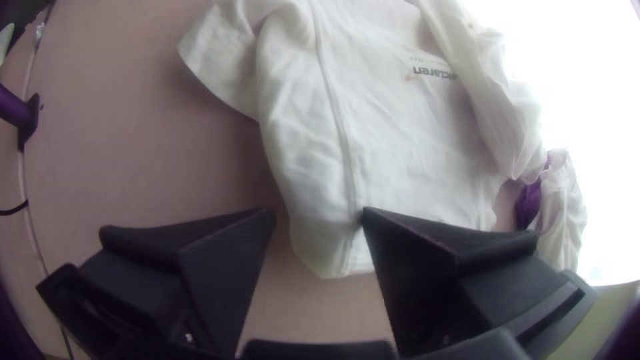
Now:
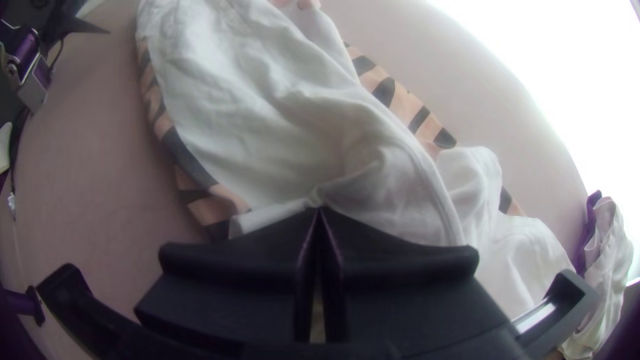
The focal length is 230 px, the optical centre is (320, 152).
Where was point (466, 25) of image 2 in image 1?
[468, 0]
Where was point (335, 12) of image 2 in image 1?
out of view
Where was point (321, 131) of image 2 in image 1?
out of view
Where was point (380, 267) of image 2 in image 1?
on the gripper
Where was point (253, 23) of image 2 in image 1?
out of view
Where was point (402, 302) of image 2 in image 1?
on the gripper
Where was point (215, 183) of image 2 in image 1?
out of view
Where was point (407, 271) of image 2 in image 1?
on the gripper
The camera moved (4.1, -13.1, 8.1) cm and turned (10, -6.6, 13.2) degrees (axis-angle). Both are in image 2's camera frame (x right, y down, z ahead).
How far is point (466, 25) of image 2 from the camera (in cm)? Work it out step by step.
Match in image 1: (468, 0)
Lens distortion: too large to triangulate
Estimated depth ~ 28.4 cm
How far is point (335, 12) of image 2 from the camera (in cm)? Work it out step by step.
Match in image 1: out of view, so can't triangulate
Estimated depth ~ 23.3 cm
